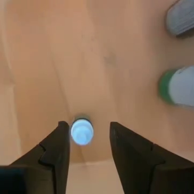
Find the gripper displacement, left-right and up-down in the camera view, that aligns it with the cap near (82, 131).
5 mm left and 1 mm down
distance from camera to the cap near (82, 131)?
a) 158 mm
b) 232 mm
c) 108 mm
c)
